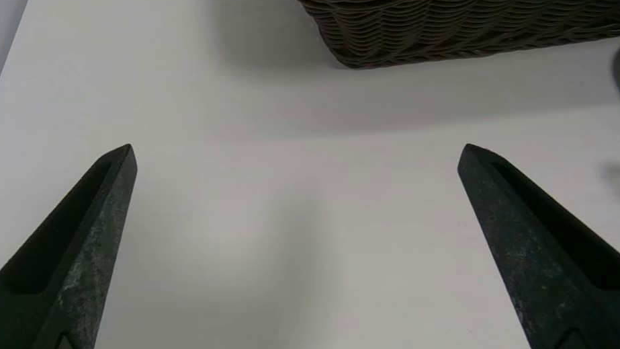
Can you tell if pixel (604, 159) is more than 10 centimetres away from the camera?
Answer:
Yes.
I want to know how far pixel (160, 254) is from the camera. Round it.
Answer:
24 centimetres.
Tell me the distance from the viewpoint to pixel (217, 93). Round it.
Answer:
29 centimetres.
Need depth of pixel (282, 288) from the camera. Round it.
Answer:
23 centimetres.
